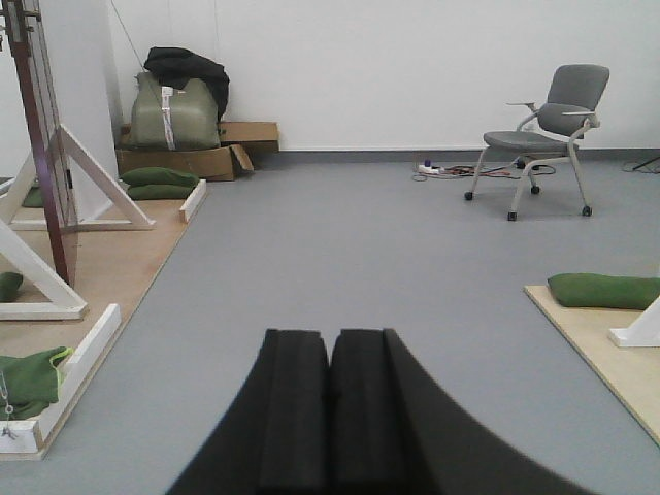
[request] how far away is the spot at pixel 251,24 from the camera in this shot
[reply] Approximately 3862 mm.
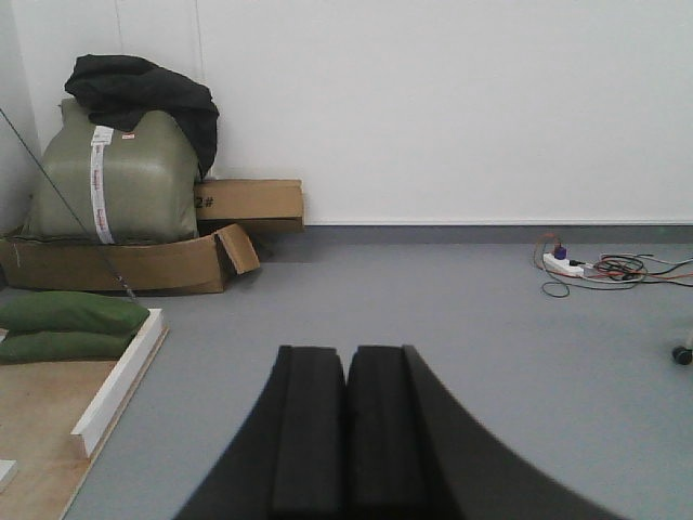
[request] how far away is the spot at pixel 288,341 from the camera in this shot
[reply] Approximately 1662 mm.
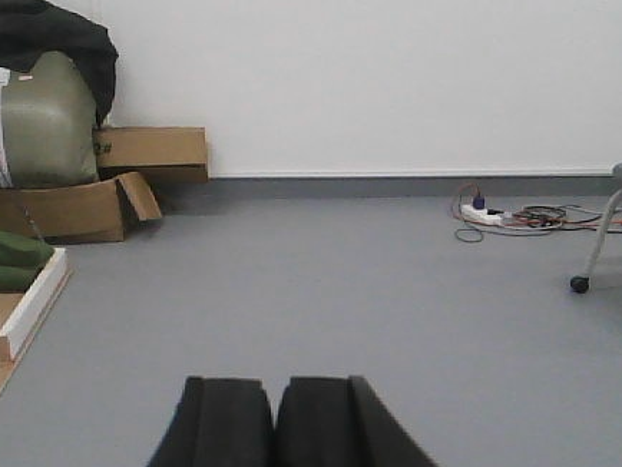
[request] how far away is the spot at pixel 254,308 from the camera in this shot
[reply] Approximately 2216 mm.
